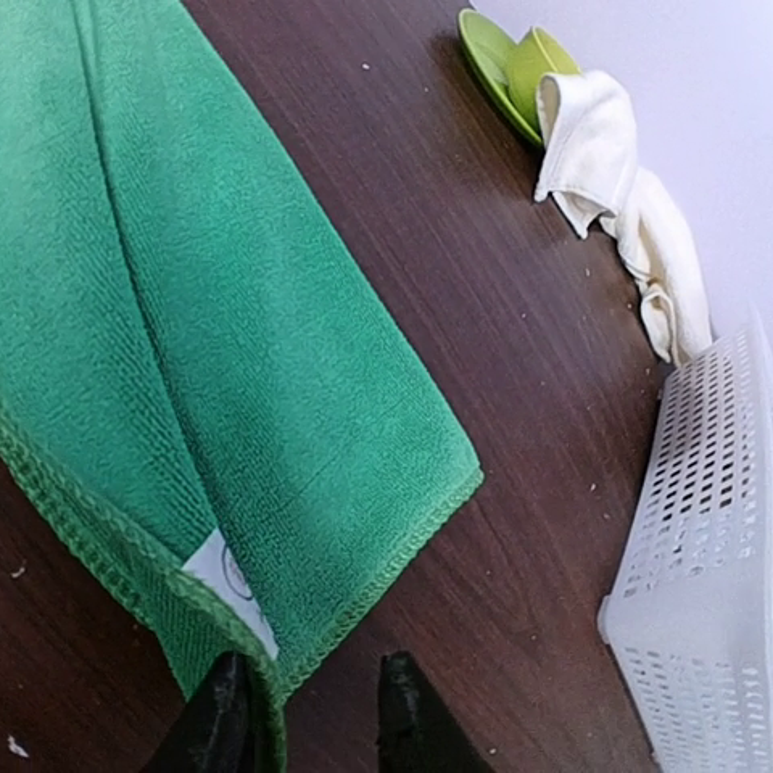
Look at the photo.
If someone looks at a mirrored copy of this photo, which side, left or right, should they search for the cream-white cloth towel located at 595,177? left
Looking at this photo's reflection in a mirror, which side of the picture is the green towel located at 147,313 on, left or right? right
